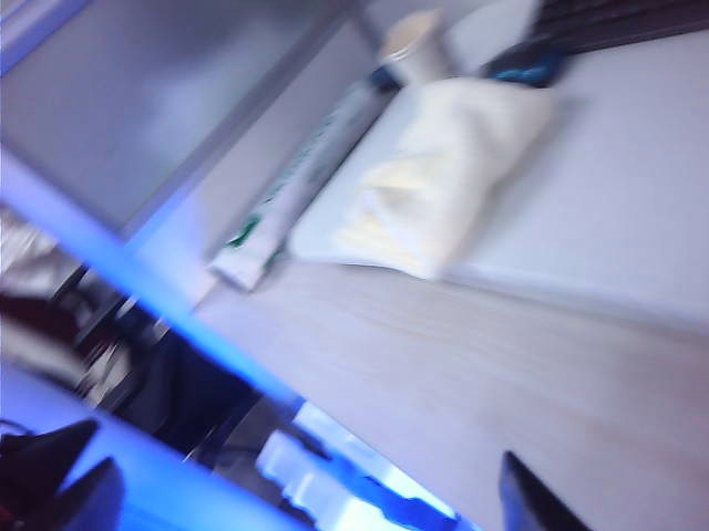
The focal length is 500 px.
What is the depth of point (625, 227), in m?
0.330
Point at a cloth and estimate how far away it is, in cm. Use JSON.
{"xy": [444, 178], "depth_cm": 42.3}
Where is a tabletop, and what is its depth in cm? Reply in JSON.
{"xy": [532, 365], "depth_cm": 37.5}
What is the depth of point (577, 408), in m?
0.334
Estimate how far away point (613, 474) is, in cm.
29.7
